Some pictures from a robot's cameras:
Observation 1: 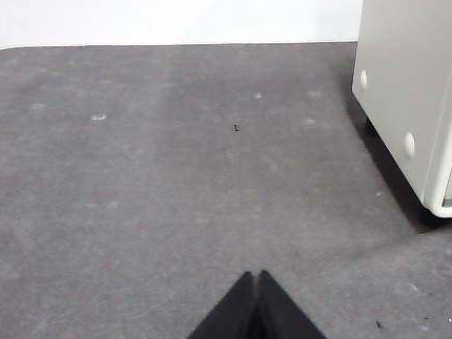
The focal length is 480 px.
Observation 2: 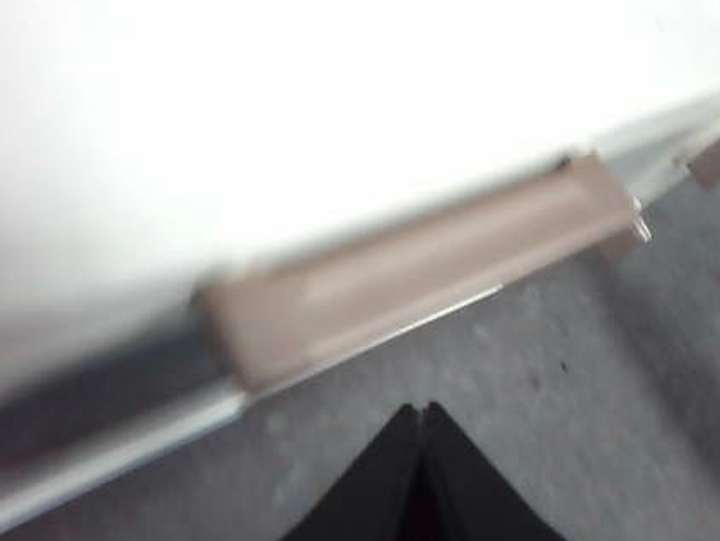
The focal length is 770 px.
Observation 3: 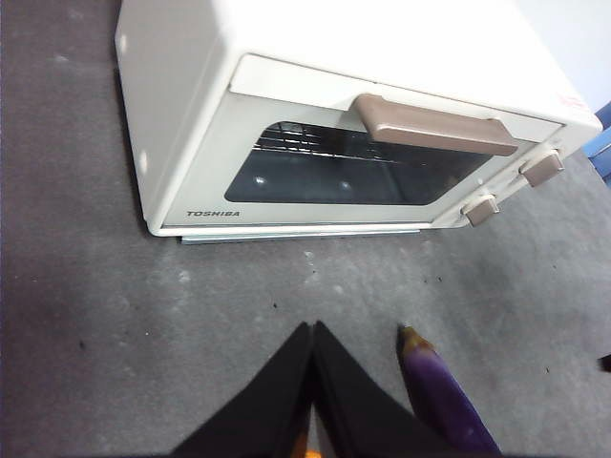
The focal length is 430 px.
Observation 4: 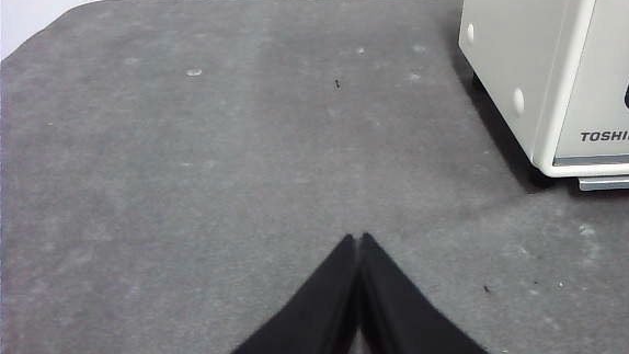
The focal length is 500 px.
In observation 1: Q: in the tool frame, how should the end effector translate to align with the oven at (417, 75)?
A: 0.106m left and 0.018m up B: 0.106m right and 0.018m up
B
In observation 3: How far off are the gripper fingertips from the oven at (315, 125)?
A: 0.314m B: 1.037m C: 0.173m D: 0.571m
C
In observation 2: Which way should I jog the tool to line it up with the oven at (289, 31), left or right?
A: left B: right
A
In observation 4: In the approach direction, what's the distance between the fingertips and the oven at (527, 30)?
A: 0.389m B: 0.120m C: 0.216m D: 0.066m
C
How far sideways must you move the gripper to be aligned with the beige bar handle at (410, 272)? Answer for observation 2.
0.004m left
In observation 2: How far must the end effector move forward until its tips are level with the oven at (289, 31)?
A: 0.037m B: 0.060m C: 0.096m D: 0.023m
C
